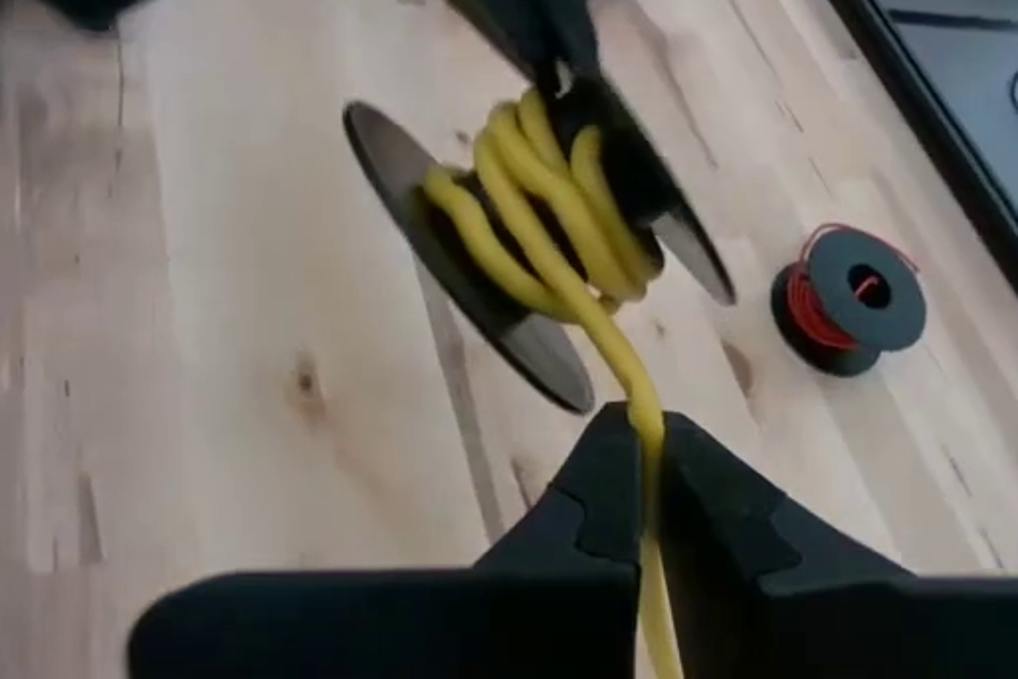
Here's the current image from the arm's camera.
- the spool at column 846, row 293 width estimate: 72 mm.
